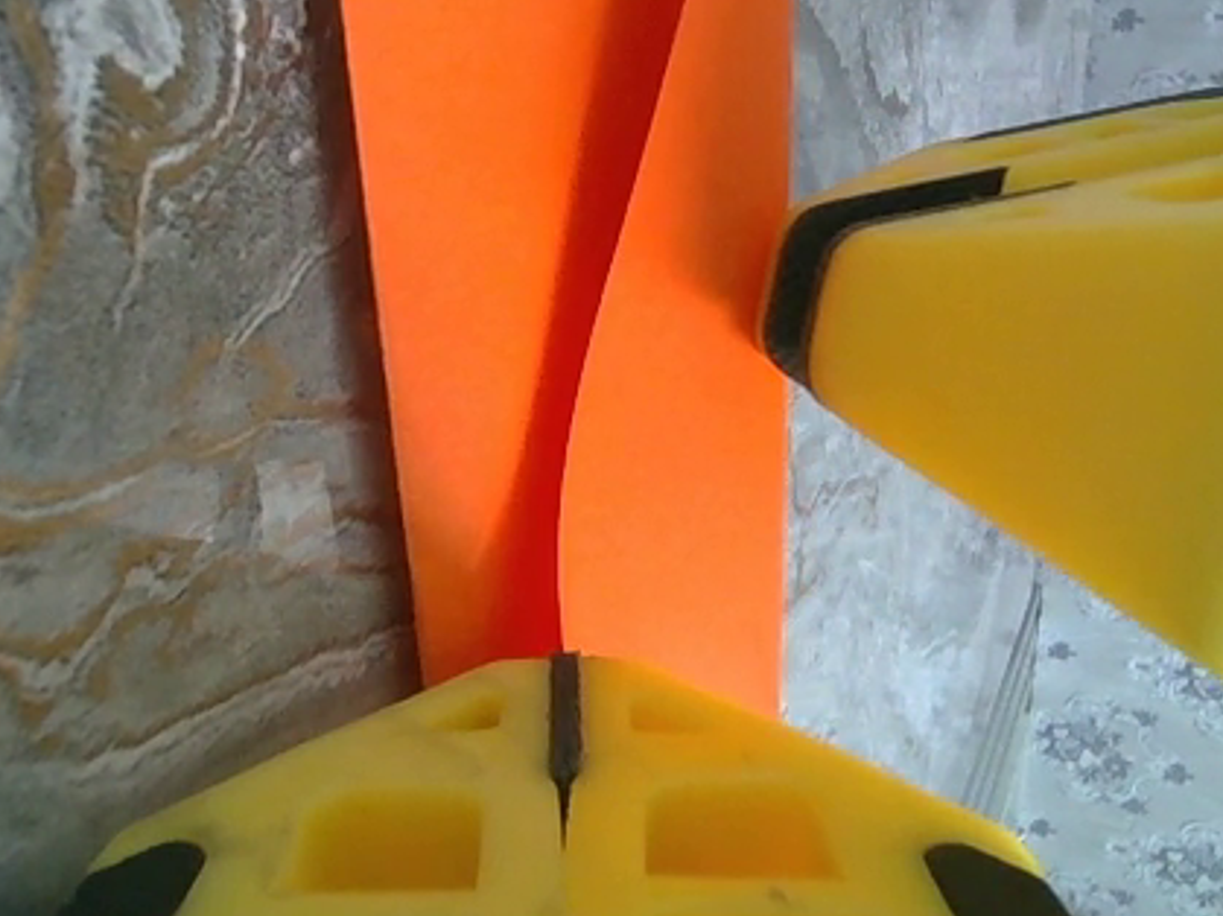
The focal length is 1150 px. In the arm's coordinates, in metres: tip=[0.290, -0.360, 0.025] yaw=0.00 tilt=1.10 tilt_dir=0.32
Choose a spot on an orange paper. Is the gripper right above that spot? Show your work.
Orange paper: at (573, 97)
Where the gripper would land: (443, 693)
Gap right in the image ≈ 0.011 m
Gap up in the image ≈ 0.051 m
Image right, in the arm's axes = (cos(yaw), sin(yaw)) = (cos(0.00), sin(0.00)) = (1.000, 0.000)
Image up, in the arm's axes = (-sin(yaw), cos(yaw)) = (0.000, 1.000)
Move = gap right × image right + gap up × image up = 0.011 × (1.000, 0.000) + 0.051 × (0.000, 1.000) = (0.011, 0.051) m
Target = tip + move = (0.290, -0.360) + (0.011, 0.051) = (0.301, -0.309) m
Length of the move = √(0.011² + 0.051²) = 0.052 m
Lined up (within 0.02 m)? 0.052 ≥ 0.02, so no
